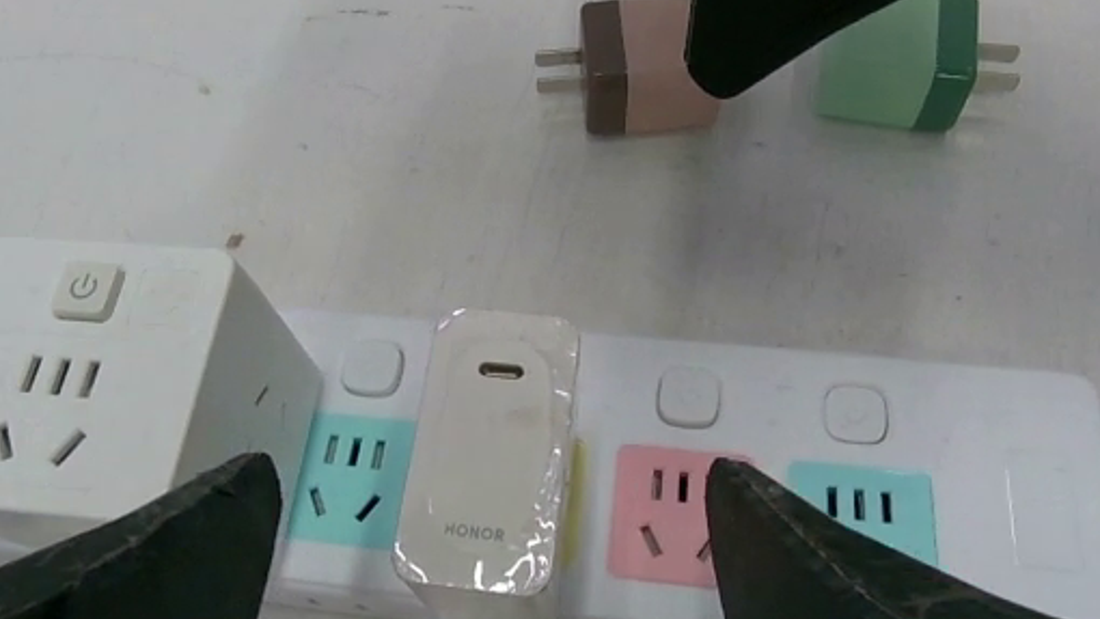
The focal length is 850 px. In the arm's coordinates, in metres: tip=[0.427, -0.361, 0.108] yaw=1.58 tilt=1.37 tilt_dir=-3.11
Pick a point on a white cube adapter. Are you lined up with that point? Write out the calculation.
White cube adapter: pixel (100, 374)
Spot straight below the gripper: (490, 484)
Gap right in the image ≈ -0.077 m
Gap up in the image ≈ 0.024 m
Image right, in the arm's axes = (cos(yaw), sin(yaw)) = (cos(1.58), sin(1.58)) = (-0.009, 1.000)
Image up, in the arm's axes = (-sin(yaw), cos(yaw)) = (-1.000, -0.009)
Move = gap right * image right + gap up * image up = -0.077 * (-0.009, 1.000) + 0.024 * (-1.000, -0.009) = (-0.023, -0.077) m
New position = tip + move = (0.427, -0.361) + (-0.023, -0.077) = (0.404, -0.438) m
Distance to move = sqrt((-0.023)^2 + (-0.077)^2) = 0.080 m
Lined up (within 0.02 m)? 0.080 >= 0.02, so no
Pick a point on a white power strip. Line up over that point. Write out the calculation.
White power strip: pixel (1006, 445)
Spot straight below the gripper: (490, 484)
Gap right in the image ≈ 0.118 m
Gap up in the image ≈ 0.028 m
Image right, in the arm's axes = (cos(yaw), sin(yaw)) = (cos(1.58), sin(1.58)) = (-0.009, 1.000)
Image up, in the arm's axes = (-sin(yaw), cos(yaw)) = (-1.000, -0.009)
Move = gap right * image right + gap up * image up = 0.118 * (-0.009, 1.000) + 0.028 * (-1.000, -0.009) = (-0.029, 0.118) m
New position = tip + move = (0.427, -0.361) + (-0.029, 0.118) = (0.398, -0.243) m
Distance to move = sqrt((-0.029)^2 + 0.118^2) = 0.122 m
Already lined up (within 0.02 m)? 0.122 >= 0.02, so no
